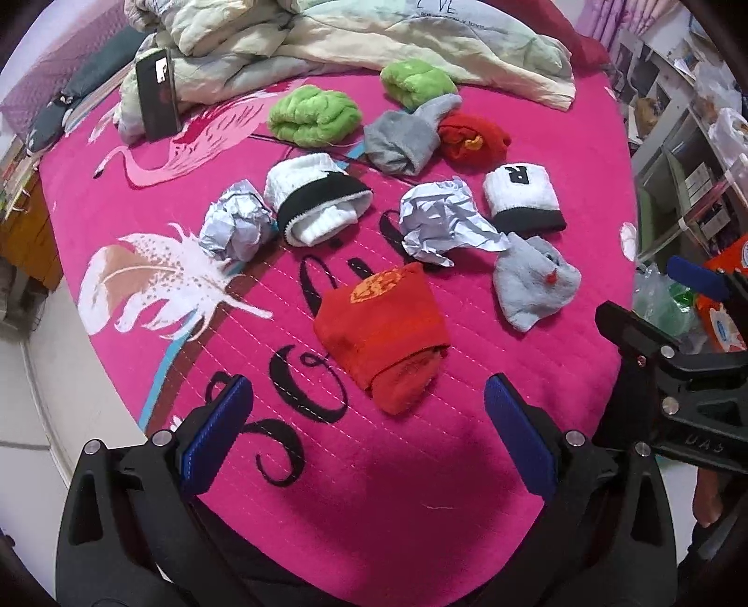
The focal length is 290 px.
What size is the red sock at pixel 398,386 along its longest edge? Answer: 41mm
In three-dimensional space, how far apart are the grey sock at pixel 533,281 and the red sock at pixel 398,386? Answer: 109mm
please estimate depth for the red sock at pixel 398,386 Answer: 147mm
